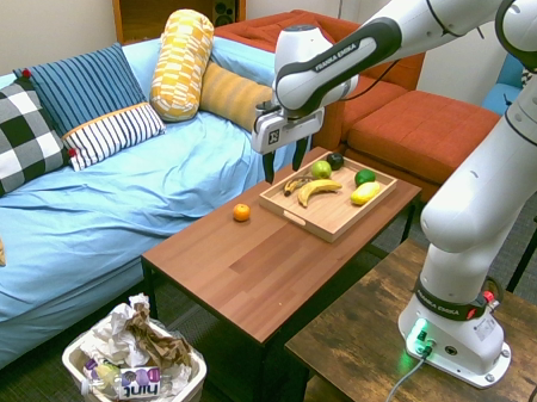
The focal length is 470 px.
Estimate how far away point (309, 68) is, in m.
0.81
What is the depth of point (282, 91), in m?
0.85
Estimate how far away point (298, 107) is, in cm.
85.1
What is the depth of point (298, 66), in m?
0.83
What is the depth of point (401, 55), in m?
0.75
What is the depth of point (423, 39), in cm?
71.9
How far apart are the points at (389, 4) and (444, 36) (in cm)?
9.6
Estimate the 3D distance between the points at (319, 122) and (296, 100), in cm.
26.6
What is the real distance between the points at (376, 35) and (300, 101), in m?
0.17
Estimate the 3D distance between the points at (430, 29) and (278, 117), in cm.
36.7
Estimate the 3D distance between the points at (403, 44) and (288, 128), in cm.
35.3
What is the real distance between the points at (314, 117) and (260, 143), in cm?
16.7
